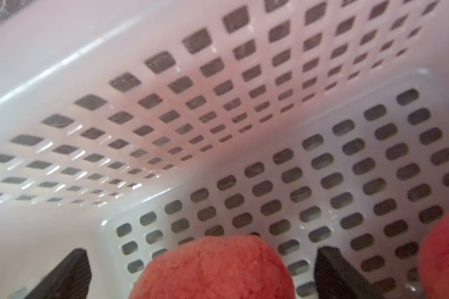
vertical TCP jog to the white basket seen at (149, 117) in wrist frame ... 4.5 cm up.
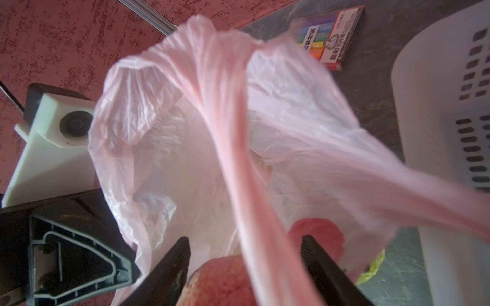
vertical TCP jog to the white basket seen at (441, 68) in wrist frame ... 8.1 cm up.
